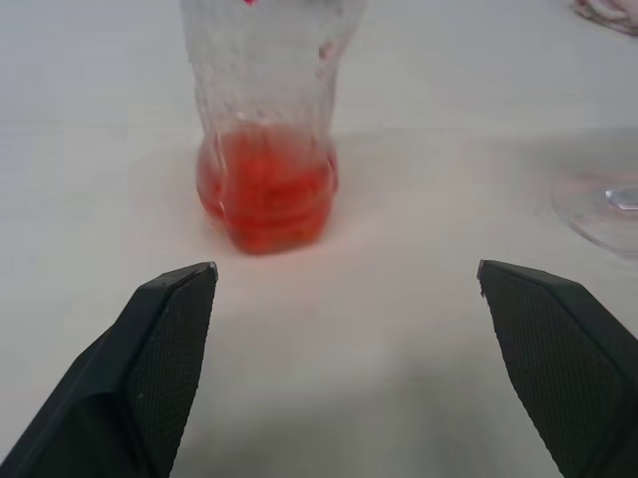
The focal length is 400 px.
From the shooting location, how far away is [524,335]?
8.3cm

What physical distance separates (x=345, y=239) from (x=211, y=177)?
6.5 centimetres

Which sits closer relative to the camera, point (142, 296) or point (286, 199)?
point (142, 296)

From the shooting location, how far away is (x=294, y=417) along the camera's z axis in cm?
11.4

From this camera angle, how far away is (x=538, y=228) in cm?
20.0

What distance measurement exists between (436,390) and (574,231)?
140mm

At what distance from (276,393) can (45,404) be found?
0.224ft

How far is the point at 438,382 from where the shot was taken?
11.7 cm

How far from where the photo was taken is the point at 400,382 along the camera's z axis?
12.3 centimetres

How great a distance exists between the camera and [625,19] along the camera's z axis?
0.430 metres

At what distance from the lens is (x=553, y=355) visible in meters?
0.074

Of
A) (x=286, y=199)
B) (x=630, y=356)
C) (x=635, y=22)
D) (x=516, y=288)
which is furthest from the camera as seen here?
(x=635, y=22)

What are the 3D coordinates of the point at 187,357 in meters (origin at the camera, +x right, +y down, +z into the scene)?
(-0.027, 0.024, 0.080)

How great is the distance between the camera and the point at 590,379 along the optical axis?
65 millimetres

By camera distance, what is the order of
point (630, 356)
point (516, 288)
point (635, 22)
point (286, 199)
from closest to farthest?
point (630, 356), point (516, 288), point (286, 199), point (635, 22)

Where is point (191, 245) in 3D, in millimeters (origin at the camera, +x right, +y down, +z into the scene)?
(-55, 2, 169)

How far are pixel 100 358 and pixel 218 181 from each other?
0.103 metres

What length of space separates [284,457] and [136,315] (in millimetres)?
60

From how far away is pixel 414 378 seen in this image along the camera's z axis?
122 mm

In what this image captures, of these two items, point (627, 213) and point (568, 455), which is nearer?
point (568, 455)

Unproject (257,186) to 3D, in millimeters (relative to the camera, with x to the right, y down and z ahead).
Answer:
(-24, -21, 152)

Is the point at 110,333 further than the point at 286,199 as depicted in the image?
No

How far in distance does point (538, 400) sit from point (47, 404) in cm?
8.8
